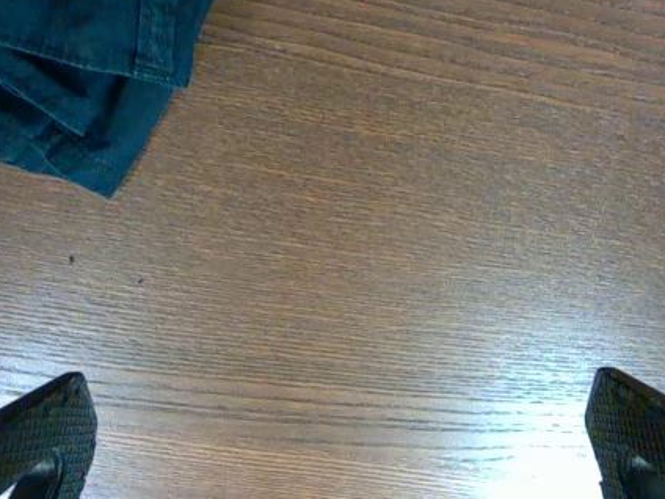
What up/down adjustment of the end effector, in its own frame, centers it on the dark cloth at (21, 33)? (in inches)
up 2.1
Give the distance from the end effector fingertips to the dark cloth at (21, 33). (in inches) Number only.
6.0
